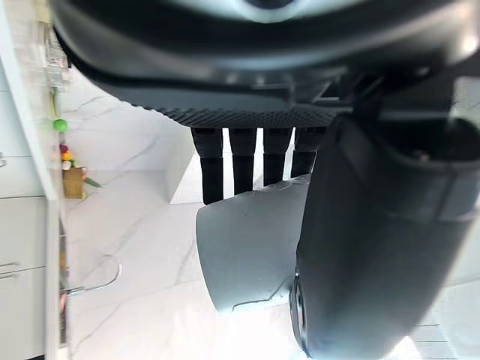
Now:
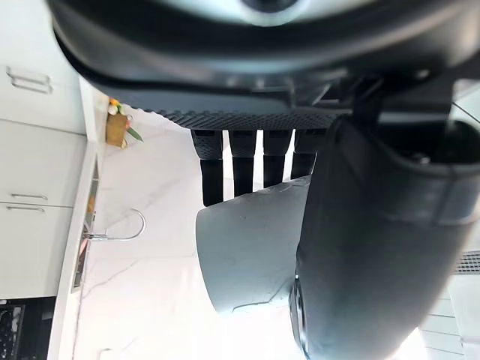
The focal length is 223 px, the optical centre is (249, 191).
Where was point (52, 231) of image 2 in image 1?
[29, 293]
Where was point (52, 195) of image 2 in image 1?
[23, 259]
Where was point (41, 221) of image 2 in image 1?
[17, 286]
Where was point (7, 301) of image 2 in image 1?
out of view
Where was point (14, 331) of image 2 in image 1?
out of view
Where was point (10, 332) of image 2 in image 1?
out of view
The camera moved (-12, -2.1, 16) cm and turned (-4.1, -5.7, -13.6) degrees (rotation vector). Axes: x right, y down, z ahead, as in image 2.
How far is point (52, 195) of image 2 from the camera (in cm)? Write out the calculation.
Same point in image 1: (23, 259)
Lens distortion: small
Without the rotation = (23, 259) rotated by (4.1, 5.7, 13.6) degrees = (59, 190)
Parallax in x = 59 - 52 = 7 px, too small to triangulate
Estimated depth ≈ 105.5 cm
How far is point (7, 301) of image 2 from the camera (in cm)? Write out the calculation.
Same point in image 1: out of view, so can't triangulate
Estimated depth ≈ 88.1 cm
